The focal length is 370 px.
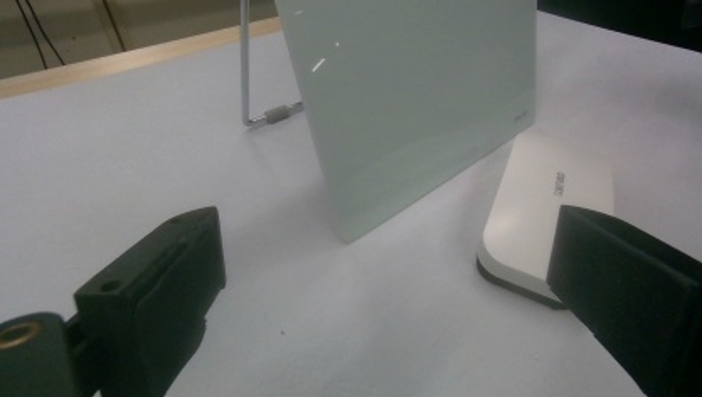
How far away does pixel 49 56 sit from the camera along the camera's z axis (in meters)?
1.114

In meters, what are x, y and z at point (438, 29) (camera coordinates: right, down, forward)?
(0.052, -0.100, 0.216)

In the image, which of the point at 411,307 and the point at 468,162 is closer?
the point at 411,307

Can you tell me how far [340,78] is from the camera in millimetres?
183

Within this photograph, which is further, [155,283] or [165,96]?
[165,96]

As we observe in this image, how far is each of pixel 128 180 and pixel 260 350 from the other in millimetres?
161

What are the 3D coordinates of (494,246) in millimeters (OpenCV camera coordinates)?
(79, 27, 203)

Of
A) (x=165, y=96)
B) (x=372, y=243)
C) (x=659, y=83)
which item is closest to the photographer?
(x=372, y=243)

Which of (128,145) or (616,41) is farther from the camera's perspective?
(616,41)

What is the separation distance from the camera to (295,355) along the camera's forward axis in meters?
0.168

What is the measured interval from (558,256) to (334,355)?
11.6 cm

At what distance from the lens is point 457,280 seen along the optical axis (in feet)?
0.657

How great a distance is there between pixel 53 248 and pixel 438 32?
0.846ft

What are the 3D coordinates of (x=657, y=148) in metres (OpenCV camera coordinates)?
(0.252, -0.041, 0.298)

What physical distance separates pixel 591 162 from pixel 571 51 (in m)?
0.266

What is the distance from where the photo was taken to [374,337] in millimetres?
175

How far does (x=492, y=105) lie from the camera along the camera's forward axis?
0.891ft

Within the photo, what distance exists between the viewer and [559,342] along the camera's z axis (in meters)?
0.176

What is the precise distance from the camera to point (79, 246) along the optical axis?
210 mm

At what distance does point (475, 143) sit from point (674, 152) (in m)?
0.172

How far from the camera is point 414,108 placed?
22.1cm

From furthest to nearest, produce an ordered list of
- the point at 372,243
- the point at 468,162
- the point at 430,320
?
the point at 468,162 > the point at 372,243 > the point at 430,320

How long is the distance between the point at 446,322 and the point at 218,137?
0.218 metres
